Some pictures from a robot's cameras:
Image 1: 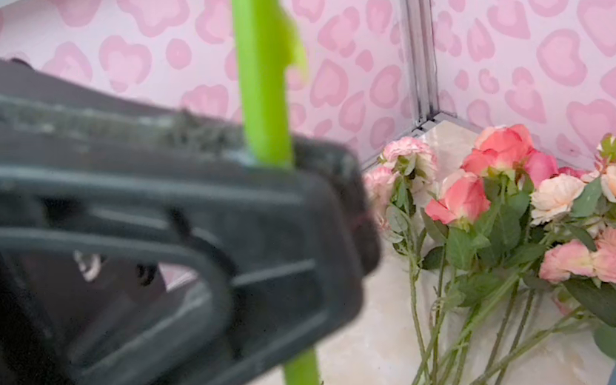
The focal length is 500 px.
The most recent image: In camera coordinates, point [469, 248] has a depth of 546mm.
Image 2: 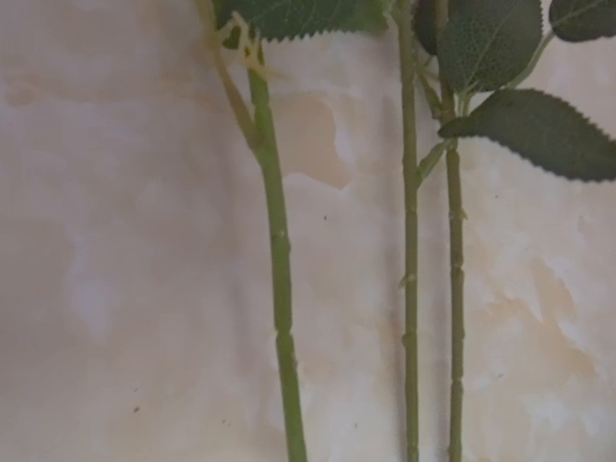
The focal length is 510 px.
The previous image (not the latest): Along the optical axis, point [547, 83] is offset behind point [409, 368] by 159mm.
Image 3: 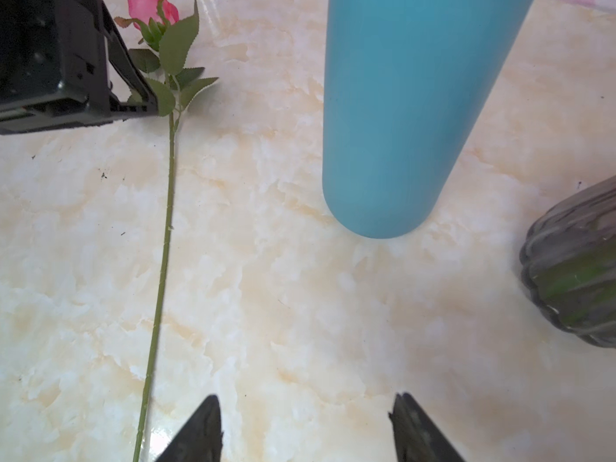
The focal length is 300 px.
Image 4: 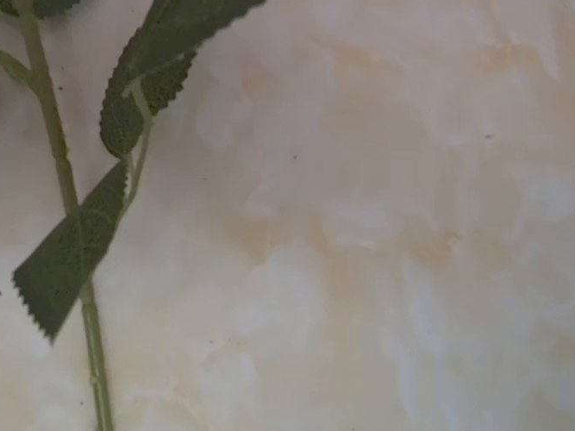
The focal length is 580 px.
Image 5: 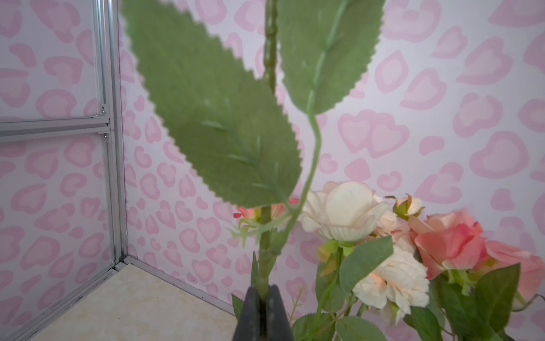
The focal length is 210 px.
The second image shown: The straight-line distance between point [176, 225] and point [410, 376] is 90mm.
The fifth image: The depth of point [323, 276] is 204mm.
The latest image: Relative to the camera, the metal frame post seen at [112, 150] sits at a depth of 541mm.
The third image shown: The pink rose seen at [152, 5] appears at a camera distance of 341mm.
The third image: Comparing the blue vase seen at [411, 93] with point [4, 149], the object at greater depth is point [4, 149].
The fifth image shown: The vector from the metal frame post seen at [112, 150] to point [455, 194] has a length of 762mm.
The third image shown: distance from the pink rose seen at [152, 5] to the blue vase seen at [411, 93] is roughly 356mm
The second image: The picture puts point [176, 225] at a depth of 154mm.
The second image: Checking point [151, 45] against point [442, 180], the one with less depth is point [151, 45].
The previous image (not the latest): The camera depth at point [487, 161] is 196mm.
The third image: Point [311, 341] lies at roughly 233mm from the camera.
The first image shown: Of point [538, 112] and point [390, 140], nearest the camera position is point [538, 112].
